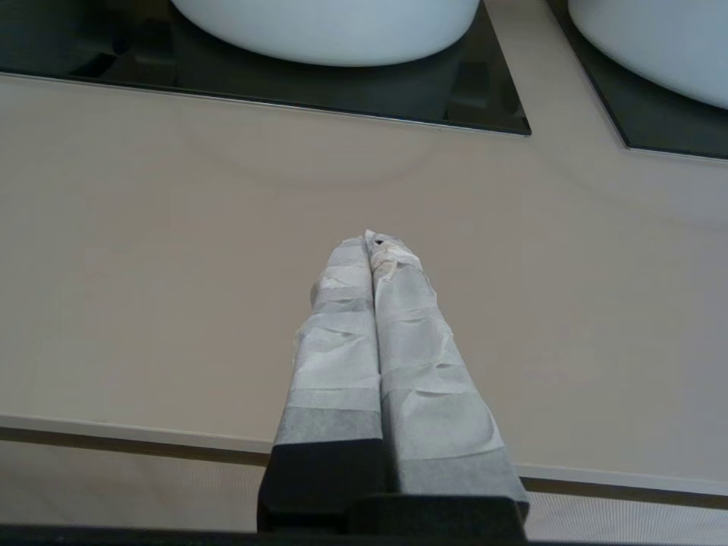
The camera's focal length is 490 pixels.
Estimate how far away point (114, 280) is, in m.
0.29
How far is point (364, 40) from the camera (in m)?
0.42
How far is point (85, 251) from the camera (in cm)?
30.3
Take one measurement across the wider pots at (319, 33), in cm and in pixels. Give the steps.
Actual span ≈ 24.3 cm
Endpoints: (209, 33), (464, 33)
Span in the image = 464 - 209 = 255 px
